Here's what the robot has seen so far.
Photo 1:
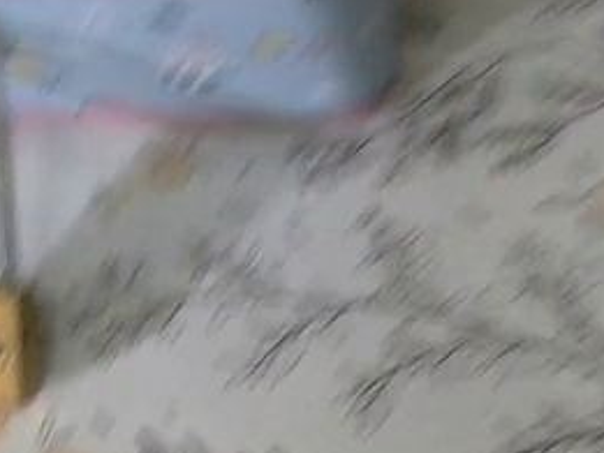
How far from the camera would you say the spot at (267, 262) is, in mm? 197
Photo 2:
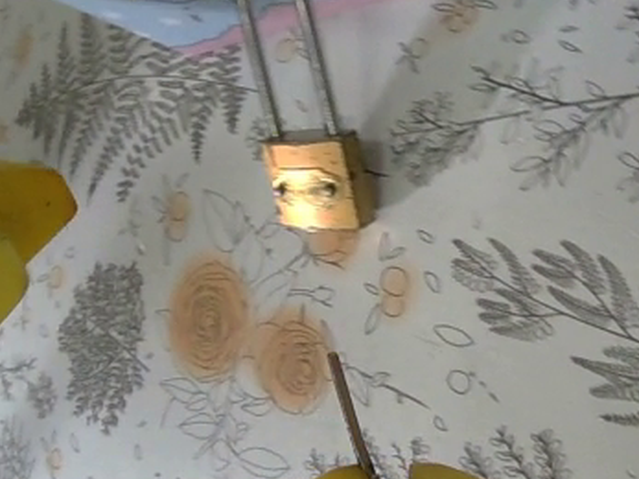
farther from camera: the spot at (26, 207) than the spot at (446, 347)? yes
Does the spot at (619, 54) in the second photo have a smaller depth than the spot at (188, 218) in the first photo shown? yes
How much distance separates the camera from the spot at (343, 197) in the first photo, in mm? 198
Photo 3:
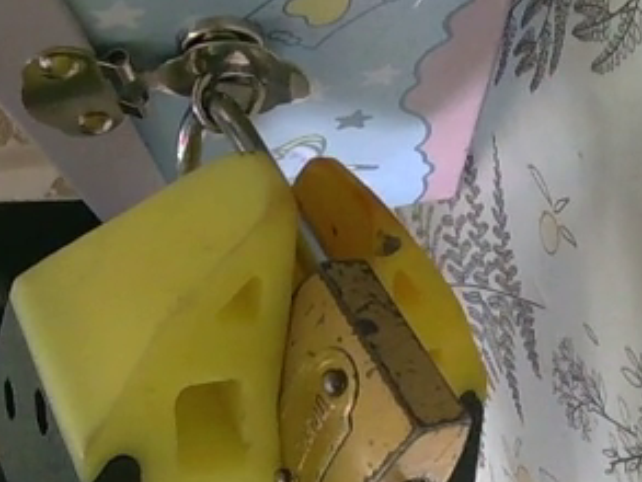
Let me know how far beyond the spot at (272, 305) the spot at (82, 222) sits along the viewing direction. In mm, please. 96
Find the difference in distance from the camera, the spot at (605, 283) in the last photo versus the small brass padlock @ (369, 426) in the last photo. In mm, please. 37
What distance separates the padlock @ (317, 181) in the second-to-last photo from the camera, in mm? 191
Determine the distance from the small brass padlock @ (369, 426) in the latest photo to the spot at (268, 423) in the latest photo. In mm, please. 19
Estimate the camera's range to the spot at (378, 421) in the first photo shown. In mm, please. 181
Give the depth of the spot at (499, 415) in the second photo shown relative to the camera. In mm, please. 166
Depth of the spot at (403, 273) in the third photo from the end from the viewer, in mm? 190
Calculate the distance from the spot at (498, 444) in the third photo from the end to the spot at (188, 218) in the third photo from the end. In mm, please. 84
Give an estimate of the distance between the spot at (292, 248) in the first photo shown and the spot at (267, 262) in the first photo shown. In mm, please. 6
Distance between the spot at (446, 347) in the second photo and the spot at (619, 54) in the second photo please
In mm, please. 81
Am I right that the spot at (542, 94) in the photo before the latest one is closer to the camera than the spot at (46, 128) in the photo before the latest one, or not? yes
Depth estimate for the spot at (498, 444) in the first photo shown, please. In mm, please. 175
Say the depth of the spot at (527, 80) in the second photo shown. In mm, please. 172
